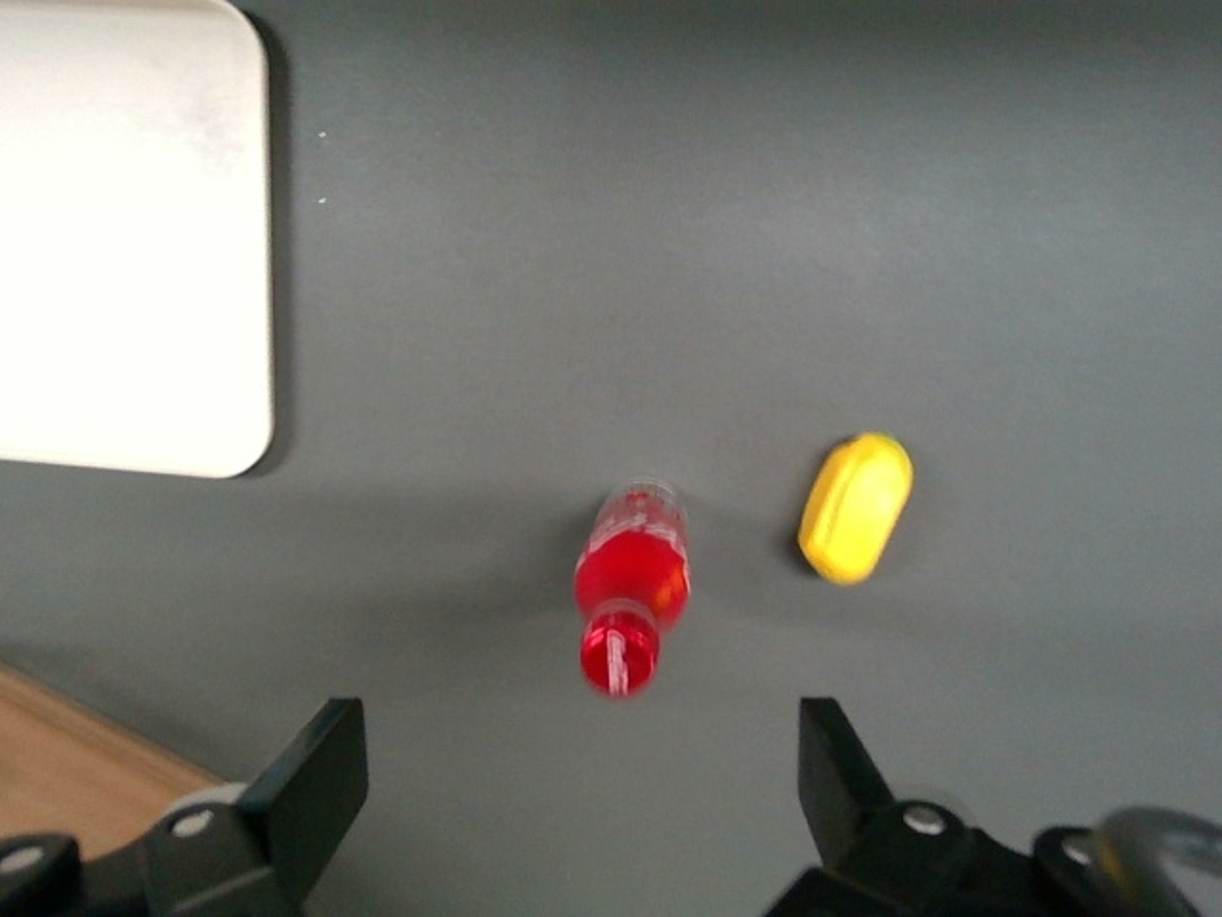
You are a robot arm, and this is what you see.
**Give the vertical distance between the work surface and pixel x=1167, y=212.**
Roughly 0.0 cm

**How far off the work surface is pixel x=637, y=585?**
Roughly 14.8 cm

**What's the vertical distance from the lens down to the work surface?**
Roughly 42.0 cm

